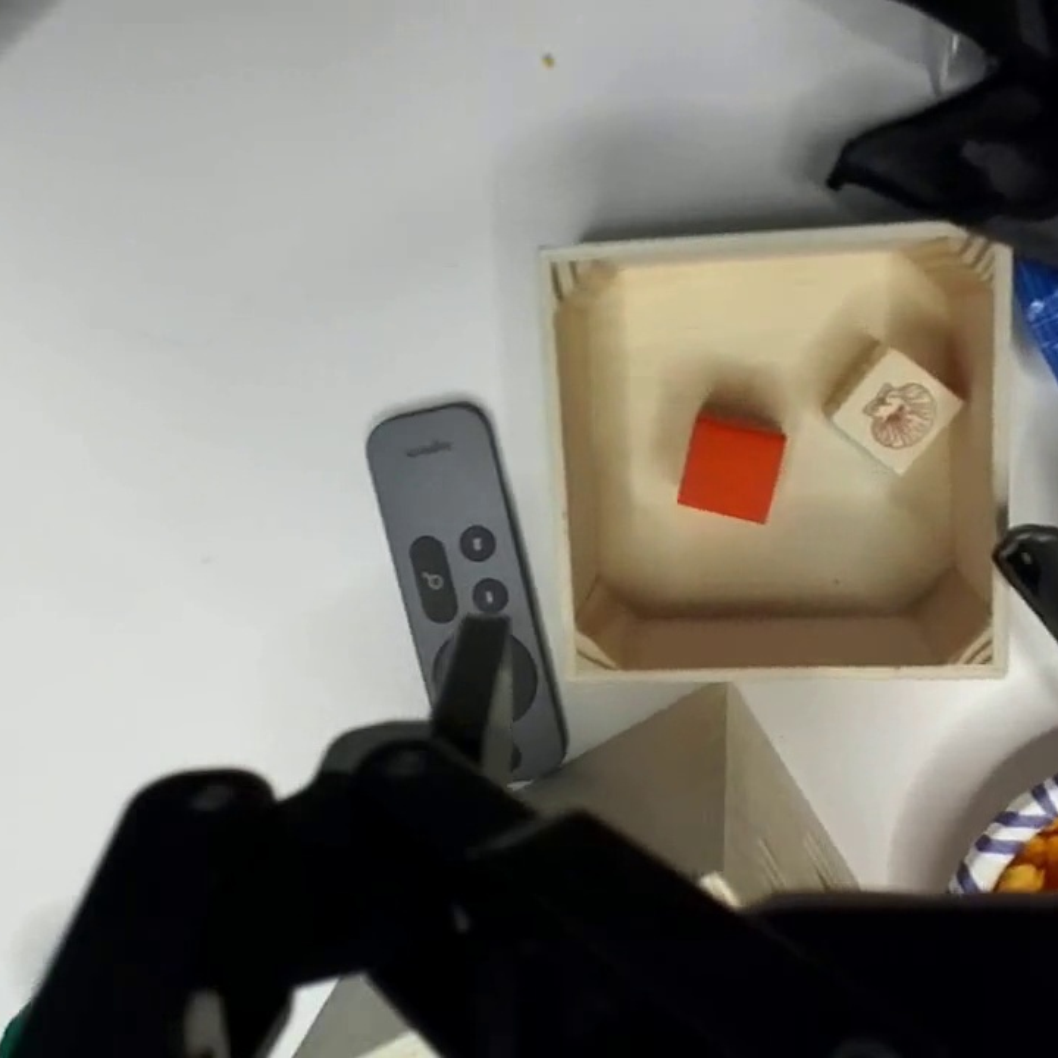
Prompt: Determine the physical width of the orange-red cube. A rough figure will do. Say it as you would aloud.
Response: Three centimetres

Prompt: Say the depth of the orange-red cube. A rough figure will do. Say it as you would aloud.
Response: Thirty-four centimetres

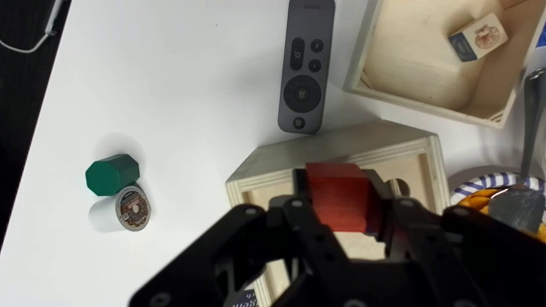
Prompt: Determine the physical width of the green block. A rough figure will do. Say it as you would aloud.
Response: Four centimetres

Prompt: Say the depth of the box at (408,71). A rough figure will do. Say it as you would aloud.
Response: Thirty-two centimetres

